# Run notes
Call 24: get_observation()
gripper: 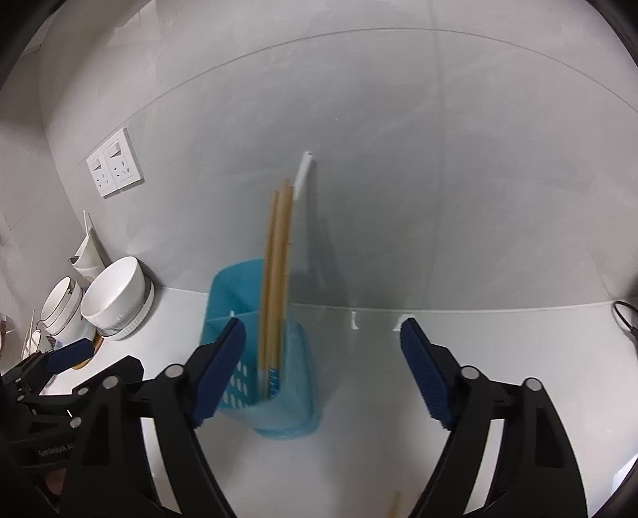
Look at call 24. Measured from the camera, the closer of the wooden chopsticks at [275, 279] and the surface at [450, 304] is the wooden chopsticks at [275, 279].
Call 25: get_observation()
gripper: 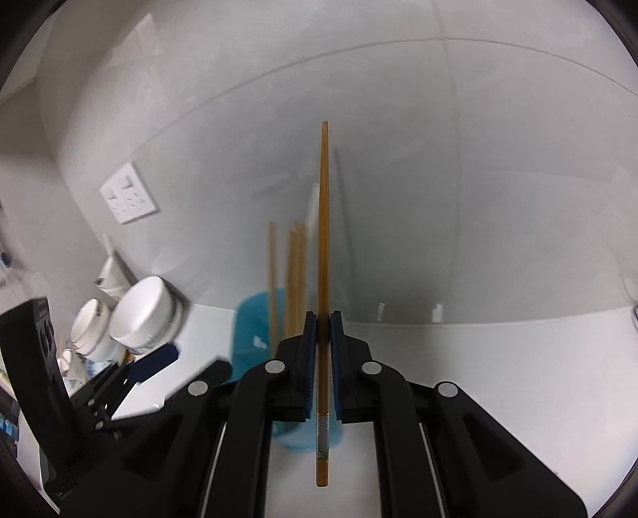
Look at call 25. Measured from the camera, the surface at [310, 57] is 13.8 cm away.
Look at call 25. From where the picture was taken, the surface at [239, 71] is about 15.3 cm away.
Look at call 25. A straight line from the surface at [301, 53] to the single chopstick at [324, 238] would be 14.5 cm long.
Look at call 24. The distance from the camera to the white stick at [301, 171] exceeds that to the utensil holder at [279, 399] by 7.2 cm.
